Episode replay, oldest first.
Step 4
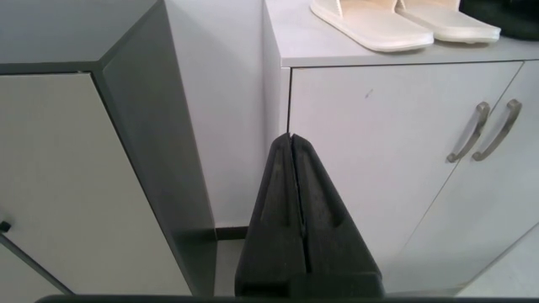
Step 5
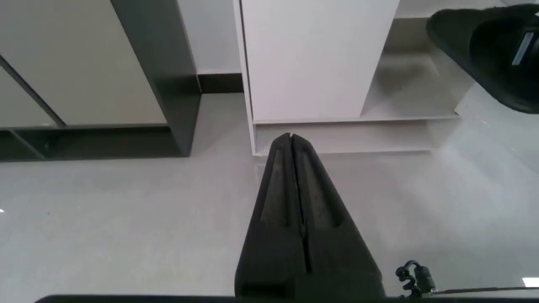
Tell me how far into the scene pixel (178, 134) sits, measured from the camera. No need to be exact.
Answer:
624 mm
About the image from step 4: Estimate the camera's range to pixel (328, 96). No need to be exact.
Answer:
270 mm
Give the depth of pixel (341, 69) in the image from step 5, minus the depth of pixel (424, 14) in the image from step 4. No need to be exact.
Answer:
196 mm
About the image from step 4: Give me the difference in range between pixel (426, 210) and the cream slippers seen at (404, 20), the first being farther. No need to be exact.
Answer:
149 mm
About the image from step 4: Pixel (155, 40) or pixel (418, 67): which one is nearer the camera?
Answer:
pixel (418, 67)
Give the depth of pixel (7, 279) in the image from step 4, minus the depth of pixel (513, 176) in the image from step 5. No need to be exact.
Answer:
-176 mm
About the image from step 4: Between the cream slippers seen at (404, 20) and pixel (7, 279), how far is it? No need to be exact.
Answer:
715 mm
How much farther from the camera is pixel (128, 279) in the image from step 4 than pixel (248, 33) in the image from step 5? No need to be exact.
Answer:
79 mm
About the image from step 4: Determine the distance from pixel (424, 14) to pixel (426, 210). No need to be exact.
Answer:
284 mm
